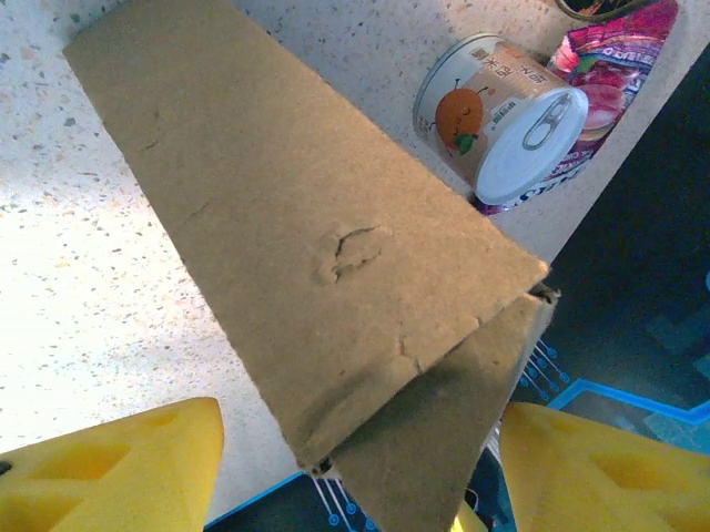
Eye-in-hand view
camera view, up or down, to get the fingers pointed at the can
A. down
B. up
B. up
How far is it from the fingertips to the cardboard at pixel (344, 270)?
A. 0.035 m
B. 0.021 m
A. 0.035 m
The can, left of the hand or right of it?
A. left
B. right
B. right
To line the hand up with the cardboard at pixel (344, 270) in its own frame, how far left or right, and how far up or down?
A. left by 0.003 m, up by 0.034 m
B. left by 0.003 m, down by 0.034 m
A. left by 0.003 m, up by 0.034 m
